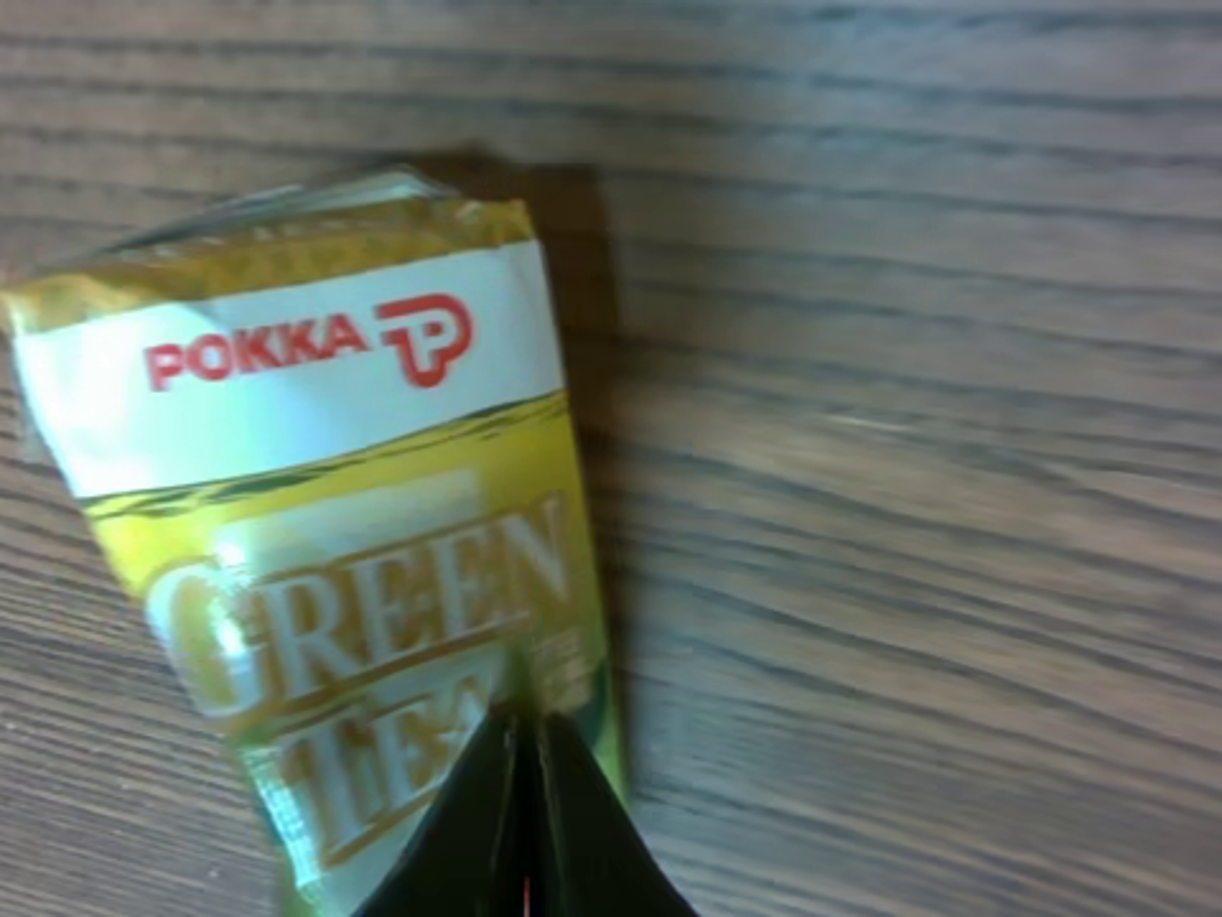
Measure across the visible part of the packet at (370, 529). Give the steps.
Real size ≈ 5.4 cm
Edge pixels: (144, 609), (576, 457)
Size in the image = √((576 - 144)² + (609 - 457)²) = 458 px
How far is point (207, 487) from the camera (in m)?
0.086
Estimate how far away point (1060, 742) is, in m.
0.138
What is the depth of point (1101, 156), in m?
0.108
